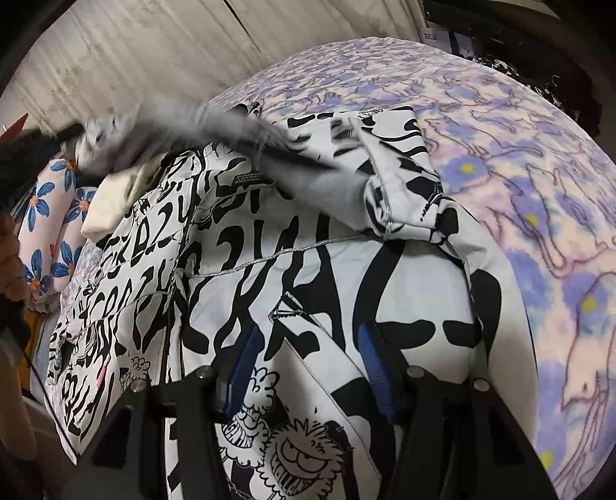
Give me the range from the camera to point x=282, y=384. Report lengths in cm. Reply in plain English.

Roughly 12.1 cm.

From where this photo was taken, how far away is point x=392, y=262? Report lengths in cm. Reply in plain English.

Looks like 14.1 cm.

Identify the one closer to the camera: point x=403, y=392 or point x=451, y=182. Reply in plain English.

Point x=403, y=392 is nearer the lens.

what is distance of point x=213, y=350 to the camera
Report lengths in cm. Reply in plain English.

It's roughly 15.0 cm from the lens.

